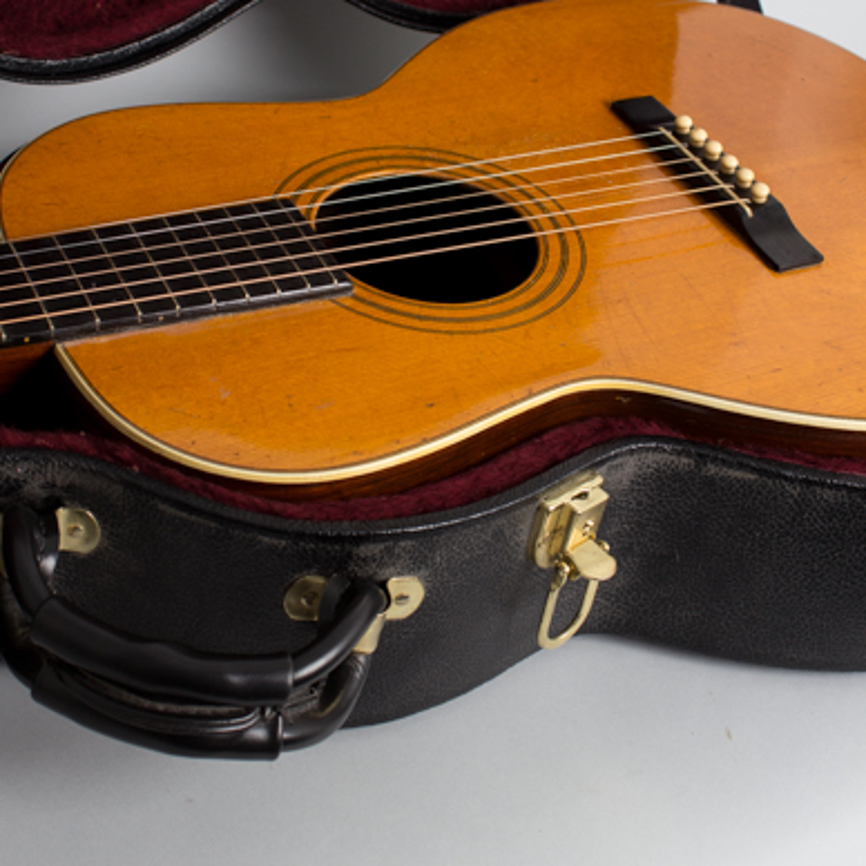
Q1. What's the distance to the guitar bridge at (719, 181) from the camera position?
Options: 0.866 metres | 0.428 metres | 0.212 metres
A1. 0.866 metres

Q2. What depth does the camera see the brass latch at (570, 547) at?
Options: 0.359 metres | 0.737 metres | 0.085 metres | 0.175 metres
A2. 0.737 metres

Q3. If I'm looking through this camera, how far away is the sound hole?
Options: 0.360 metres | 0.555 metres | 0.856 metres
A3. 0.856 metres

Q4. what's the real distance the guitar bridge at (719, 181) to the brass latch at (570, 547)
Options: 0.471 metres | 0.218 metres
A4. 0.218 metres

